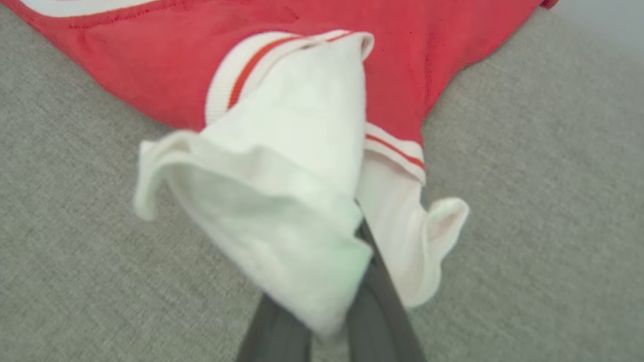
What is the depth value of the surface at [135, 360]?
4.9 inches.

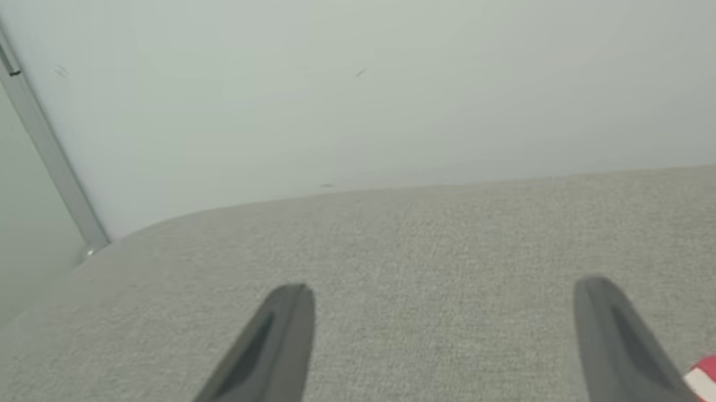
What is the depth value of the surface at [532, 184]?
17.0 inches.

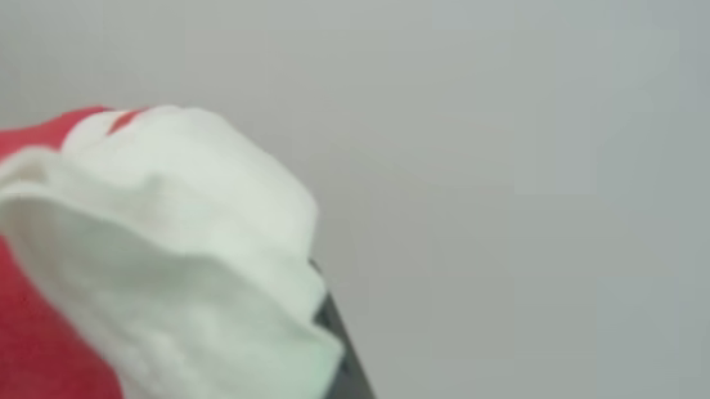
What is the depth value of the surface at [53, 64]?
16.6 inches.

